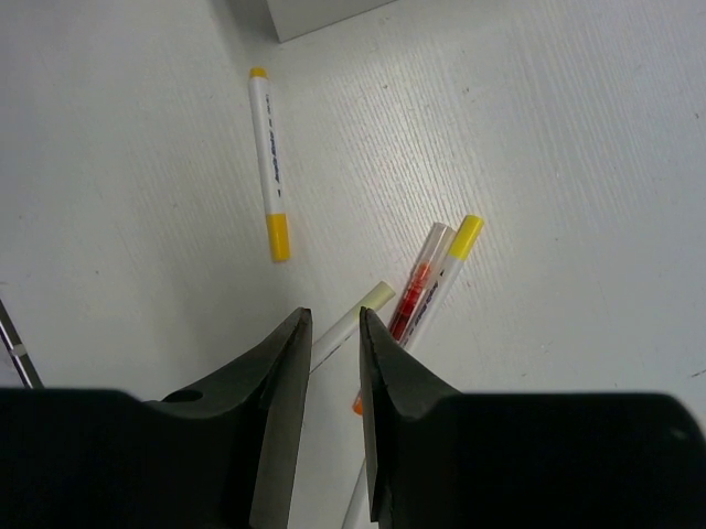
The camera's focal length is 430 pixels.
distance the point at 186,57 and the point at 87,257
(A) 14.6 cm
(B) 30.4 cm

A

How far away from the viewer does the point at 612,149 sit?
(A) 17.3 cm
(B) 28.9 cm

B

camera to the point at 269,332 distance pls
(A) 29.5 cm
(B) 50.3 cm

A

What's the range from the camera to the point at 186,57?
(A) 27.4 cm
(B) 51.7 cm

A

